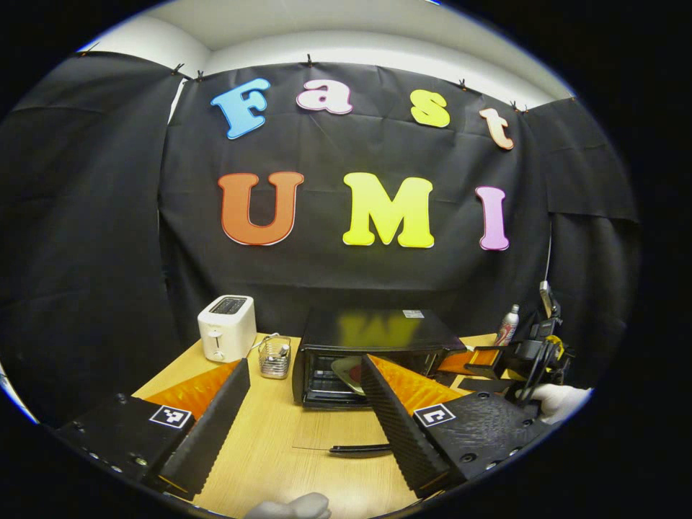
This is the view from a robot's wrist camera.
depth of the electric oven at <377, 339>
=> about 15.1 in
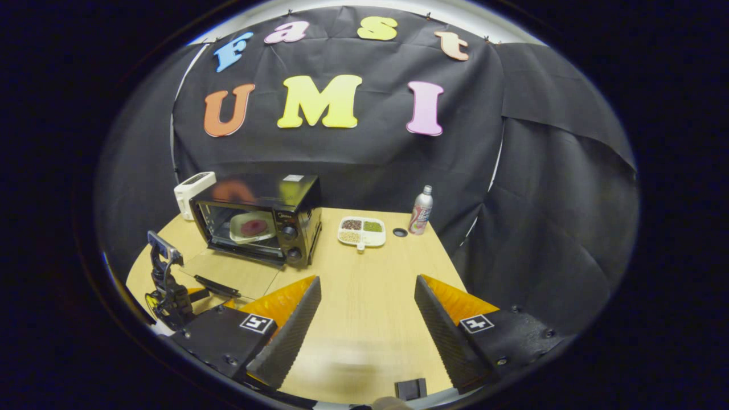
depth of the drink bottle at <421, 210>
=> about 23.7 in
